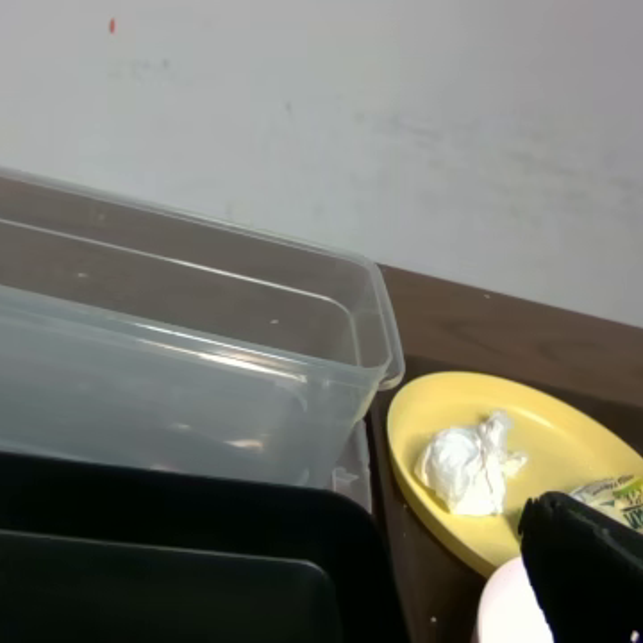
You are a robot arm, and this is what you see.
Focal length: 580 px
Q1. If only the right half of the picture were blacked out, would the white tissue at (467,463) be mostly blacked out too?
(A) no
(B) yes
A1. (B) yes

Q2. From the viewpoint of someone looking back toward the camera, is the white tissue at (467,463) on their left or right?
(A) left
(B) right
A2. (A) left

